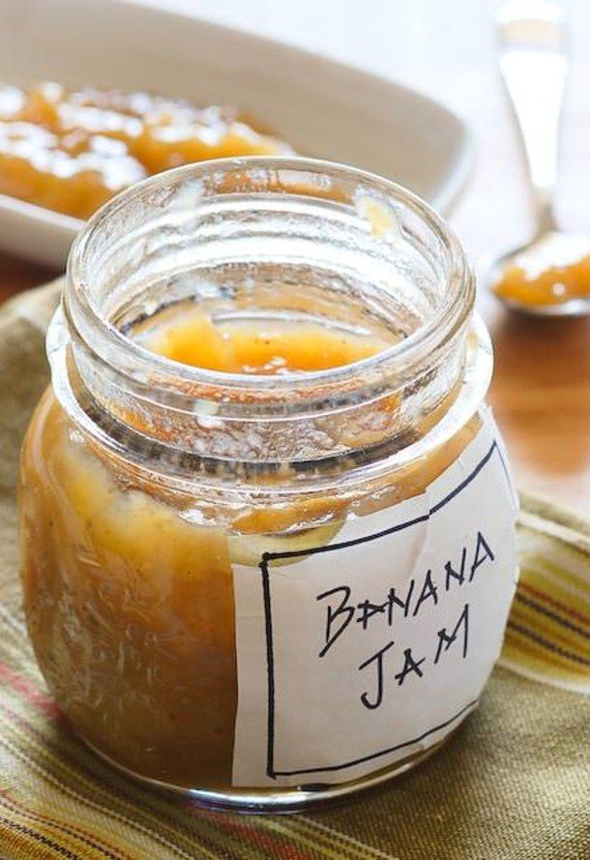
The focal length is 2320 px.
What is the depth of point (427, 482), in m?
0.406
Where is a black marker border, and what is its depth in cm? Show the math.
Location: (329, 549)
Endpoints: (268, 773), (494, 439)
Size in the image = sqrt((494 - 268)**2 + (773 - 439)**2) = 403 px
Real size ~ 7.2 cm
Depth = focal length * real size / size in the image = 2320 * 7.2 / 403 = 41.4 cm
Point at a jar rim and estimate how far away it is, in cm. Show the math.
Location: (244, 382)
Endpoints: (64, 301), (473, 281)
Size in the image = sqrt((473 - 64)**2 + (301 - 281)**2) = 409 px
Real size ~ 7.0 cm
Depth = focal length * real size / size in the image = 2320 * 7.0 / 409 = 39.7 cm
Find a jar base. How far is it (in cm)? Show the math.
Location: (270, 795)
Endpoints: (96, 755), (453, 734)
Size in the image = sqrt((453 - 96)**2 + (755 - 734)**2) = 358 px
Real size ~ 6.7 cm
Depth = focal length * real size / size in the image = 2320 * 6.7 / 358 = 43.4 cm
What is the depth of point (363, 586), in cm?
40.2
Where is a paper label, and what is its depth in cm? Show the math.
Location: (375, 631)
Endpoints: (239, 785), (509, 477)
Size in the image = sqrt((509 - 239)**2 + (785 - 477)**2) = 410 px
Real size ~ 7.3 cm
Depth = focal length * real size / size in the image = 2320 * 7.3 / 410 = 41.3 cm
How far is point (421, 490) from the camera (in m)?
0.405
